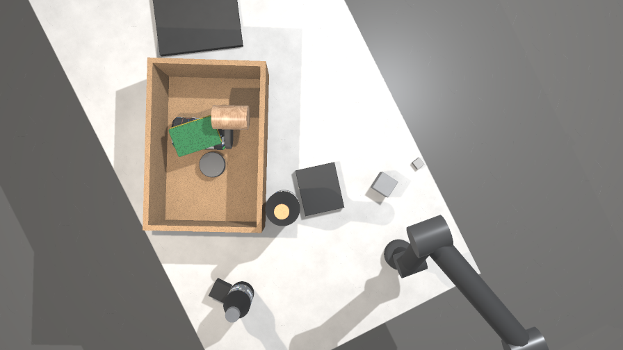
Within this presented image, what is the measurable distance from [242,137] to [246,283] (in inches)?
14.33

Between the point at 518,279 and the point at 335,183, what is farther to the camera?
the point at 518,279

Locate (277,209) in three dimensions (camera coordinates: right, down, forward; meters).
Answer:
(-0.068, 0.068, 1.121)

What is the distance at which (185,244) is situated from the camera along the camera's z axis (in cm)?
141.3

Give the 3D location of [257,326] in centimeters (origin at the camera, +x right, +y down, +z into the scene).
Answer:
(-13.5, 38.0, 141.8)

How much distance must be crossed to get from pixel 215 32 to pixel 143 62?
0.197 meters

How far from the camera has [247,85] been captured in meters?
1.418

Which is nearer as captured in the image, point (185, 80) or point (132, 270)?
point (185, 80)

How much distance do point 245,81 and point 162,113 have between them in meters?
0.219

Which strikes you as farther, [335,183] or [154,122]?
[335,183]

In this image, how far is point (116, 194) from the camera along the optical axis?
2.131m

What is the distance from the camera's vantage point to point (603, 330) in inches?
86.18

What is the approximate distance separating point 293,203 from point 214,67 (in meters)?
0.360

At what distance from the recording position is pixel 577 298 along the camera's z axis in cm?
218.7

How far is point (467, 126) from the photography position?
2.178m

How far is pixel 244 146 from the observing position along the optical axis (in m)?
1.417

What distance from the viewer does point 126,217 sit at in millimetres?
2132

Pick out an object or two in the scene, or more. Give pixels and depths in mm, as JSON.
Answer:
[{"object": "cylinder", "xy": [212, 164], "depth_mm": 1389}, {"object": "bottle", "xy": [282, 207], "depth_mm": 1121}, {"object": "cube", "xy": [384, 184], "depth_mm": 1385}]
